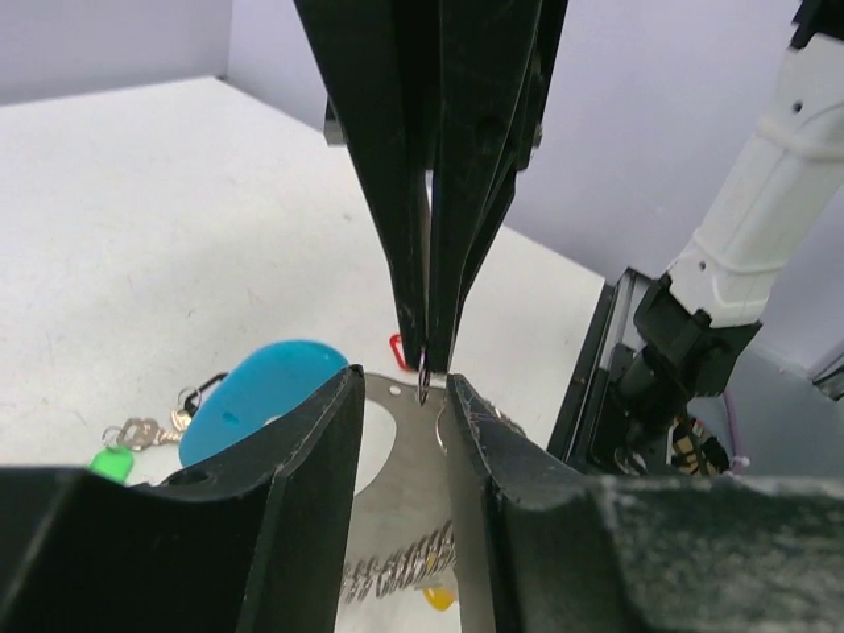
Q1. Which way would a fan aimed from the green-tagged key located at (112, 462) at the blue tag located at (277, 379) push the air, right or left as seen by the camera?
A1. Right

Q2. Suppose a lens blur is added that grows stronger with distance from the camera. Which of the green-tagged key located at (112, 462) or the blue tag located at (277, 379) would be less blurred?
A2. The blue tag

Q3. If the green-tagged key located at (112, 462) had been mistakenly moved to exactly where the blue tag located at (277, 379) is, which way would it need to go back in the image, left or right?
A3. Left

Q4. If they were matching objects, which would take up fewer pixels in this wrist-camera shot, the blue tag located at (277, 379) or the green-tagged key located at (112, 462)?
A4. The green-tagged key

